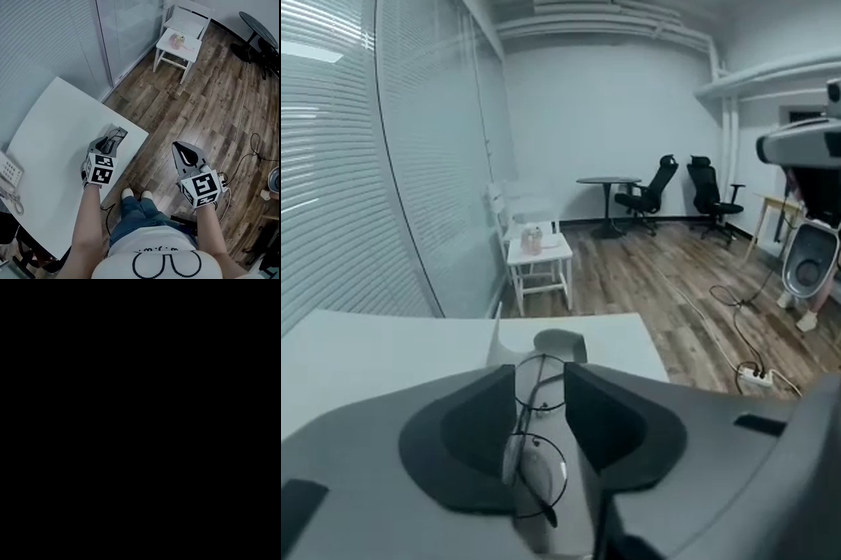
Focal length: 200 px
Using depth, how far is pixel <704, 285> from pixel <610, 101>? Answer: 240 centimeters
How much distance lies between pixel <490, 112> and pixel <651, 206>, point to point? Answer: 208 centimeters
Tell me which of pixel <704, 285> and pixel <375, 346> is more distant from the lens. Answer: Pixel <704, 285>
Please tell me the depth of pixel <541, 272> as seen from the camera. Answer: 173 centimeters
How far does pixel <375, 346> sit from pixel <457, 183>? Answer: 100 centimeters
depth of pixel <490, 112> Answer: 134 centimeters
